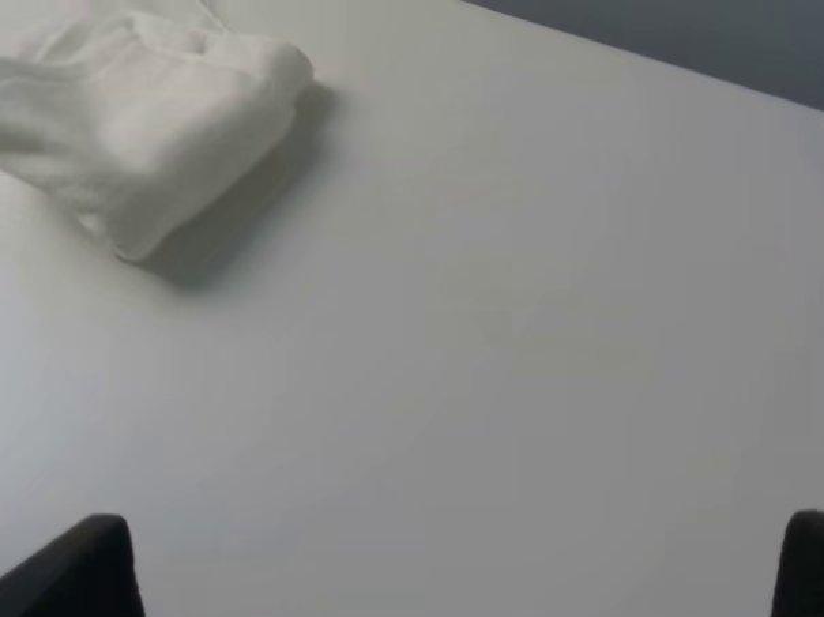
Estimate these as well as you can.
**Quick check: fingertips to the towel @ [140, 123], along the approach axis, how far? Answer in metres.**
0.417 m

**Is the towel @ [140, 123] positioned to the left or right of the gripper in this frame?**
left

